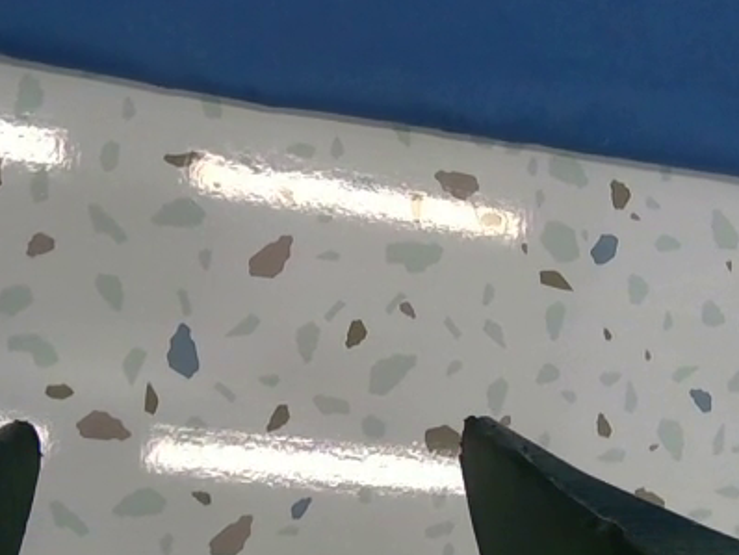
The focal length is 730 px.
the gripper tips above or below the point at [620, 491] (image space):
Above
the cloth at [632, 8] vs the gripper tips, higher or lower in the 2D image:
Higher
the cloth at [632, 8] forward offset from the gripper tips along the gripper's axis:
235mm
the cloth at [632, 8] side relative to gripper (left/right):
Right
